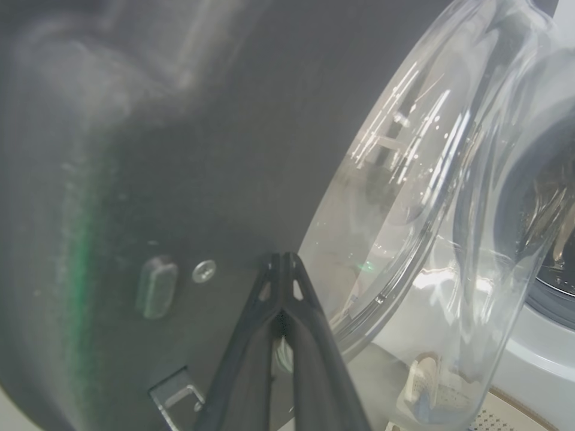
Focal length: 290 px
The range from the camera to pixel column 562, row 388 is 41 cm.
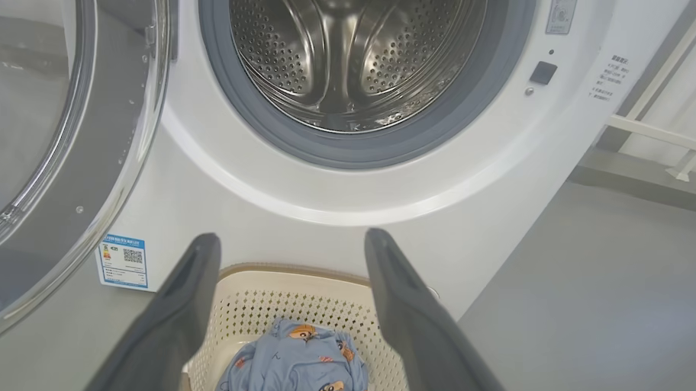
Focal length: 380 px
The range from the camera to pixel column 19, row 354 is 43 cm.
